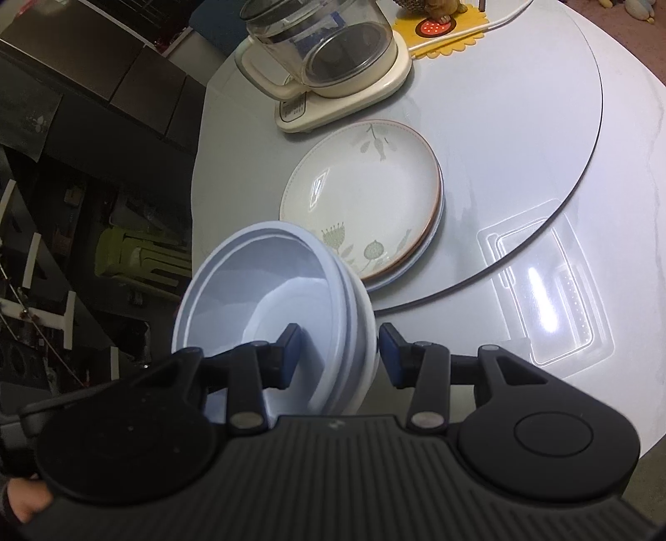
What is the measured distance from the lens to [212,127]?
0.663 meters

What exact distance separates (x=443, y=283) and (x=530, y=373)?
8.71 inches

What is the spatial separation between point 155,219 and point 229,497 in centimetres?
210.9

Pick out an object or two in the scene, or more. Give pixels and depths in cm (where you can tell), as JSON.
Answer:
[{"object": "white marble table", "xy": [624, 208]}, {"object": "yellow coaster", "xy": [446, 29], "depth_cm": 36.4}, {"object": "bowls", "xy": [267, 291], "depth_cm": 17.1}]

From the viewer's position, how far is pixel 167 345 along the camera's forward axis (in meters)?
1.677

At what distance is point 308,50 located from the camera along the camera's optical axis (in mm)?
305

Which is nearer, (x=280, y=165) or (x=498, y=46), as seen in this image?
(x=498, y=46)

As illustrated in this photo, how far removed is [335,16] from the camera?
0.265 meters

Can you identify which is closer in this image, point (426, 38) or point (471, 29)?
point (471, 29)

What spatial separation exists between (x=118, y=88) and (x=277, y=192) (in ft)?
3.963

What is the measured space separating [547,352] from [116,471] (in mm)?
303

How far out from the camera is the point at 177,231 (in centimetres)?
192.5

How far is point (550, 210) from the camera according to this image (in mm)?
240

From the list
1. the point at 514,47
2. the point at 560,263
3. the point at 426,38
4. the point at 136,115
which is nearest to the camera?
the point at 560,263

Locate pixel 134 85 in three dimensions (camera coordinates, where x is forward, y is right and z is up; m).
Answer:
(1.041, -0.947, 0.788)

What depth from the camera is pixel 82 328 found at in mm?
1090

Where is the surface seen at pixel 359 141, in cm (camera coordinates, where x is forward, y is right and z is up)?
(33.3, 2.5, 12.9)

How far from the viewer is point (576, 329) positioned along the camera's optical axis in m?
0.213
